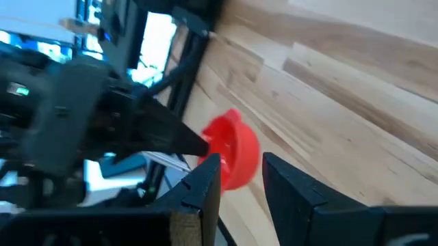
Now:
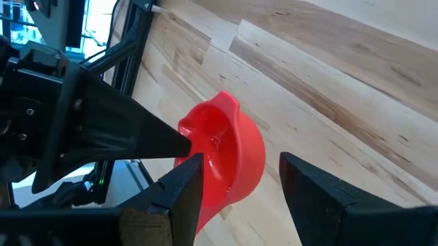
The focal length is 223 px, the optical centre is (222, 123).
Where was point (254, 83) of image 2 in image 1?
[307, 98]
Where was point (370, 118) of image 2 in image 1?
[429, 129]
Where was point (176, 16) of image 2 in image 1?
[231, 41]
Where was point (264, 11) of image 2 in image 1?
[316, 35]
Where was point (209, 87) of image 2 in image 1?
[262, 103]
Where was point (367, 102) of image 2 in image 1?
[425, 114]
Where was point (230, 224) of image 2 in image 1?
hidden
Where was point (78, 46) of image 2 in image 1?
[136, 68]
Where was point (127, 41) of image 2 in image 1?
[184, 63]
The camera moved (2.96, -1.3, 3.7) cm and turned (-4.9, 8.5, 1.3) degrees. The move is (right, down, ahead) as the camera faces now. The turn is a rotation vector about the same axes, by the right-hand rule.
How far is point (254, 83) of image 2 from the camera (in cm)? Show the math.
Same point in image 1: (307, 98)
Lens distortion: small
Without the rotation = (307, 98) rotated by (4.9, -8.5, -1.3) degrees = (271, 78)
Disparity in x = 271 - 254 = 17 px
Pixels from centre = 271 - 222 = 49 px
Depth = (focal length * move right - pixels from centre * move ahead) / disparity = (223 * 2.96 - 49 * 3.7) / 17 = (660.08 - 181.3) / 17 = 478.78 / 17 = 28.2 cm
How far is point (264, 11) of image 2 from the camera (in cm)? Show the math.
Same point in image 1: (316, 35)
Lens distortion: small
Without the rotation = (316, 35) rotated by (4.9, -8.5, -1.3) degrees = (280, 15)
Disparity in x = 280 - 264 = 16 px
Pixels from centre = 280 - 222 = 58 px
Depth = (focal length * move right - pixels from centre * move ahead) / disparity = (223 * 2.96 - 58 * 3.7) / 16 = (660.08 - 214.6) / 16 = 445.48 / 16 = 27.8 cm
